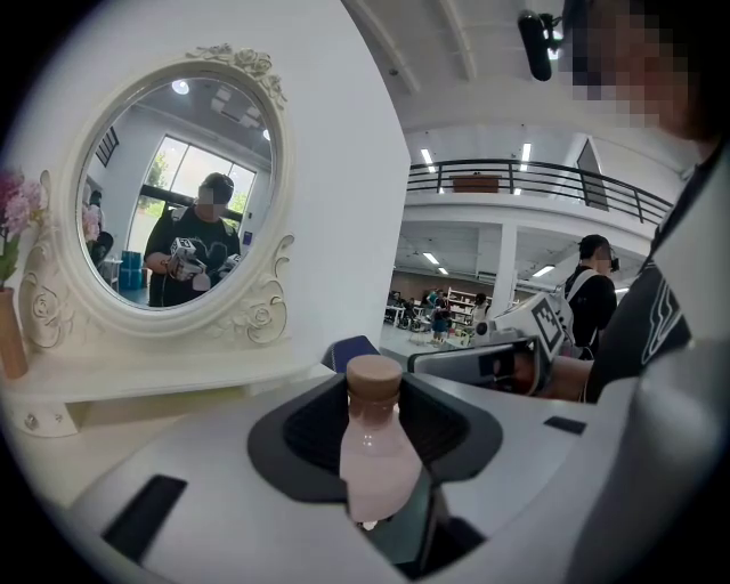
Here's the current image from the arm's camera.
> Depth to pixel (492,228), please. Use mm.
2448 millimetres, roughly.
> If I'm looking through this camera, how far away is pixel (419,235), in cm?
I'd estimate 401 centimetres.
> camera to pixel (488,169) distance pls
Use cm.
Somewhere near 254 centimetres.
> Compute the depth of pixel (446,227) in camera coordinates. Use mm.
Maybe 3084 millimetres.
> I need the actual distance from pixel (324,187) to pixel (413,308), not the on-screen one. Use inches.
It's about 197 inches.
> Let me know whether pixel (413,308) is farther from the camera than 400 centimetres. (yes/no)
Yes
